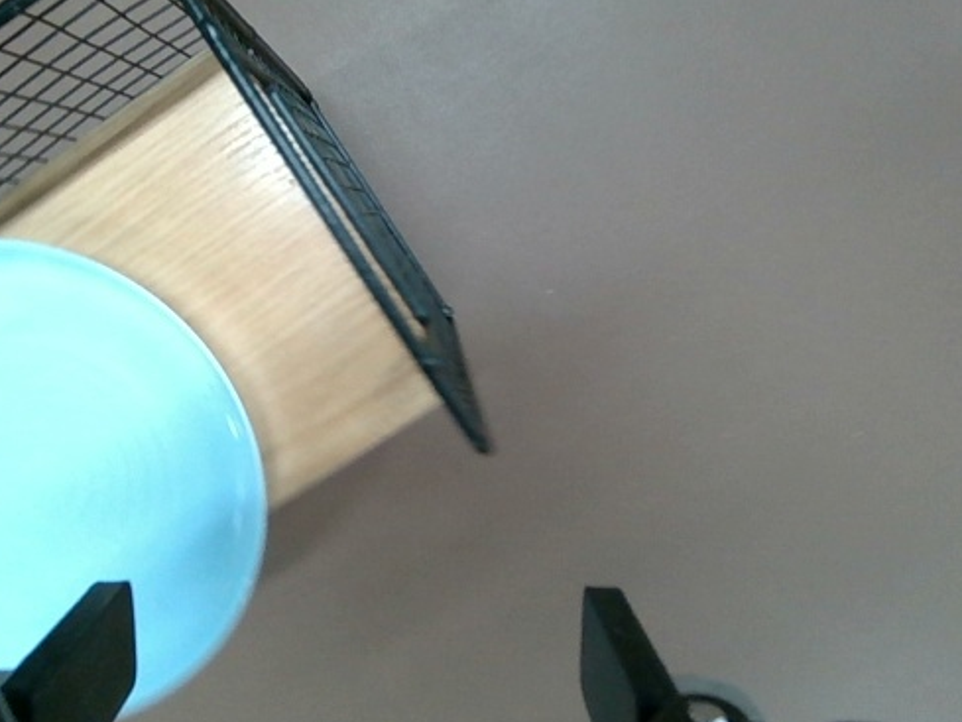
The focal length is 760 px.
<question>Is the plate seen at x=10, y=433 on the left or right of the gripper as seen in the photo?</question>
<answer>Left</answer>
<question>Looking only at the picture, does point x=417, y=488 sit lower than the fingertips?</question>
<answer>No</answer>
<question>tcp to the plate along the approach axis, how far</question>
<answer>11.7 centimeters</answer>
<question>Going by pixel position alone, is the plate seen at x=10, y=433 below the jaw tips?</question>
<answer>No</answer>
